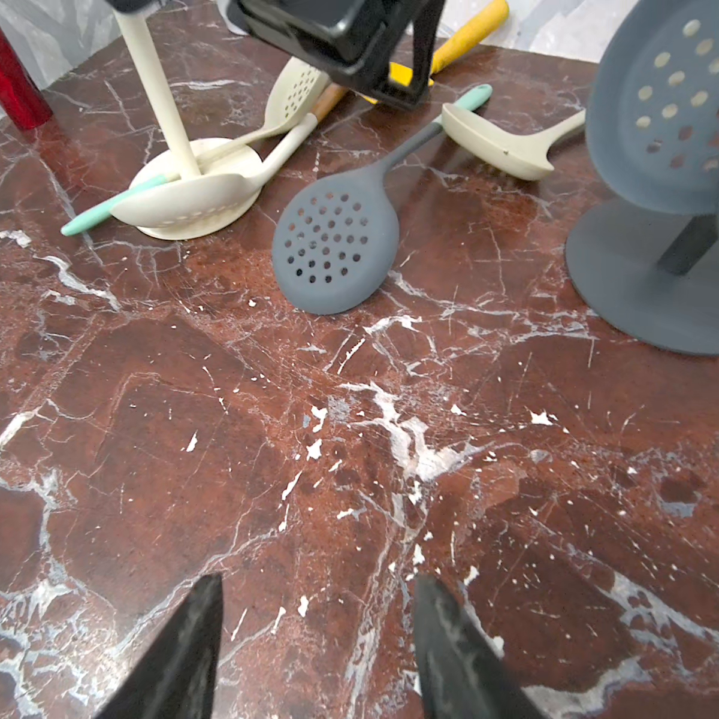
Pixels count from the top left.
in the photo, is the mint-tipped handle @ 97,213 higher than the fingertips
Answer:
yes
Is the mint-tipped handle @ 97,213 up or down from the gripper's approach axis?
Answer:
up
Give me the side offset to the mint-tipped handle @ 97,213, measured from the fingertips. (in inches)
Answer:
left by 8.2
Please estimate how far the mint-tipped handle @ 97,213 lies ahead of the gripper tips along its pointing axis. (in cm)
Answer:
33.7
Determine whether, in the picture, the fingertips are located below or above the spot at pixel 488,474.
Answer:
below
